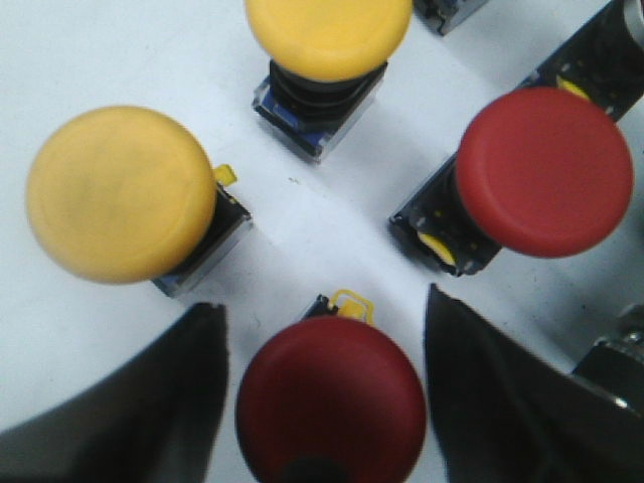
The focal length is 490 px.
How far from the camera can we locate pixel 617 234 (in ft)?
0.61

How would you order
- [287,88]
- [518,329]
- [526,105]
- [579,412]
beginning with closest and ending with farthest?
[579,412]
[526,105]
[287,88]
[518,329]

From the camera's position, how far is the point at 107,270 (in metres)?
0.10

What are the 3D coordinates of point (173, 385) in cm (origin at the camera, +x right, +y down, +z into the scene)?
(-2.3, 2.6, 7.8)

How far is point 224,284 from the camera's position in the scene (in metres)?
0.18

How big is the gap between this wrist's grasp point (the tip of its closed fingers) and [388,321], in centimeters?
6.6

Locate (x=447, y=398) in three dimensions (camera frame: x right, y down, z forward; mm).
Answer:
(25, 36, 100)

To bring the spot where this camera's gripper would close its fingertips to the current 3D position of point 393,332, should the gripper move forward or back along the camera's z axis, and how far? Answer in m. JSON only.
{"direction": "forward", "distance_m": 0.061}

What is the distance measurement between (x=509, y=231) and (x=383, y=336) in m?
0.04

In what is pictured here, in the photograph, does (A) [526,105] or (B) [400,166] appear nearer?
(A) [526,105]

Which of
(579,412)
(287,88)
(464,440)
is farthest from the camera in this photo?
(287,88)

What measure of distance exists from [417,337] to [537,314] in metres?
0.04

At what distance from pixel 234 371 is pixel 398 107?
11.4 centimetres

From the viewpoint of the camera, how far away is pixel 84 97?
183 millimetres

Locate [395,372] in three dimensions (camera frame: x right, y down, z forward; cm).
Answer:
(1.5, 3.1, 10.0)

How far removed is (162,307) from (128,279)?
0.08 metres

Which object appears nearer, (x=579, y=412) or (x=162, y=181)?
(x=579, y=412)

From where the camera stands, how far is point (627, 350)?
11.5cm

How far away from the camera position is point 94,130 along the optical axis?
0.343 ft

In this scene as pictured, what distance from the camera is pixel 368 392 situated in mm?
99

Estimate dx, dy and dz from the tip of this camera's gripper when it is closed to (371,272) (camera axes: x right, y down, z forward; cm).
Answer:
(1.8, -1.4, 6.4)

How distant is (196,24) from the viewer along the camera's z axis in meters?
0.19

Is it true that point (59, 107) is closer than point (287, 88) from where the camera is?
No

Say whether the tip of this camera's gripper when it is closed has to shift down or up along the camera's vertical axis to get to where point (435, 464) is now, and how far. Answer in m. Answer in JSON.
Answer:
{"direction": "down", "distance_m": 0.051}

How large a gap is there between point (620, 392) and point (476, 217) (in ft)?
0.16

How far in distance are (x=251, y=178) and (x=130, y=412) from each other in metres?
0.12

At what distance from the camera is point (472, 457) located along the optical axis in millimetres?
88
